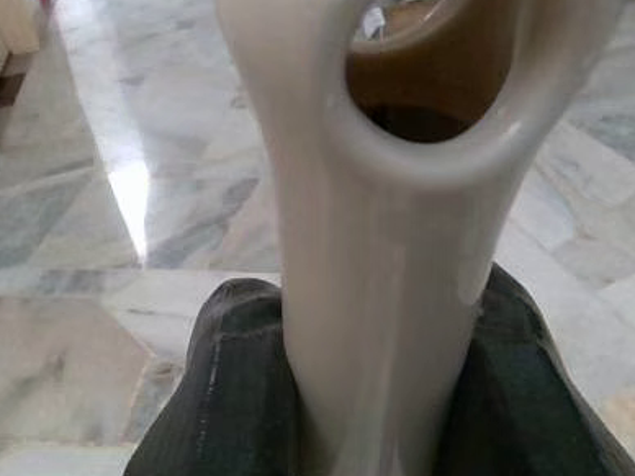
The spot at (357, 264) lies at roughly 61 mm from the camera.
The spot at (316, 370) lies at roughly 70 mm from the camera.
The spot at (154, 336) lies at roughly 1145 mm from the camera.
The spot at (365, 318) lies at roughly 64 mm from the camera.
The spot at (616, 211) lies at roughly 1248 mm from the camera.
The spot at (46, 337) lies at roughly 1176 mm from the camera.
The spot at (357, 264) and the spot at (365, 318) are 6 mm apart.
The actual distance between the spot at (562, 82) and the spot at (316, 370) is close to 37 mm.
